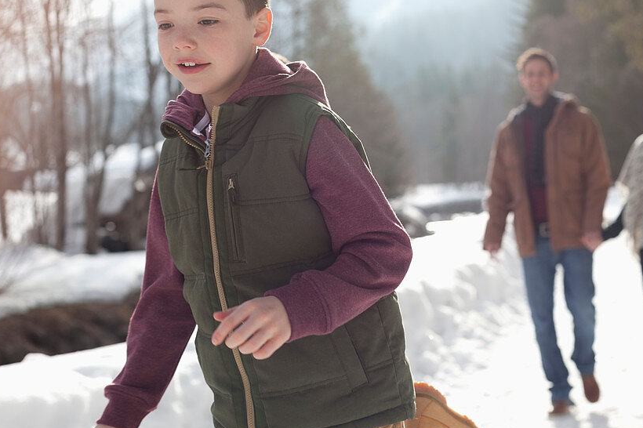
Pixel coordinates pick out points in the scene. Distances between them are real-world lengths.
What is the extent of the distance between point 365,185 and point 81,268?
8634 millimetres

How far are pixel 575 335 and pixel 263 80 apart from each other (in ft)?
13.2

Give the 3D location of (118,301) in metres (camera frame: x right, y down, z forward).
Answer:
(-2.28, 0.98, 8.98)

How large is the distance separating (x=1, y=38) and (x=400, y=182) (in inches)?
1319

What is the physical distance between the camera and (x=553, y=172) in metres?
5.17

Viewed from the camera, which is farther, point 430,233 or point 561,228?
point 430,233

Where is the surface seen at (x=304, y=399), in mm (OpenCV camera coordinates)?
(-38, 413, 1760)

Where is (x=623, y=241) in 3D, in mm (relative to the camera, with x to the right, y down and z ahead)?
(5548, 494, 14319)

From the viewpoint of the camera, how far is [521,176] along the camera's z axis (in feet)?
17.4

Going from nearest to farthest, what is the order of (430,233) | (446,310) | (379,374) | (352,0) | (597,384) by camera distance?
(379,374) < (597,384) < (446,310) < (430,233) < (352,0)

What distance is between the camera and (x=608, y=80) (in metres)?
34.2

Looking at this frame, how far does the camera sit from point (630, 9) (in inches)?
738

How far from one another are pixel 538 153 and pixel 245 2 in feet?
12.7

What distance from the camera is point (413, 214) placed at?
25601 mm

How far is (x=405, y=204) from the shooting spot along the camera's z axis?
29.0m

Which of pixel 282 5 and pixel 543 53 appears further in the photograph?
pixel 282 5

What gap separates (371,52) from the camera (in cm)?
3684

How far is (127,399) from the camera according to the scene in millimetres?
2011

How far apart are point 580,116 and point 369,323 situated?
394cm

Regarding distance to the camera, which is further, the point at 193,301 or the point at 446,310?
the point at 446,310

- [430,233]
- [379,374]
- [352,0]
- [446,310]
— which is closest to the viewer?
[379,374]

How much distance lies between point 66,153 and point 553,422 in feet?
30.4

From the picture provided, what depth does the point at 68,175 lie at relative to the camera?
51.4 feet
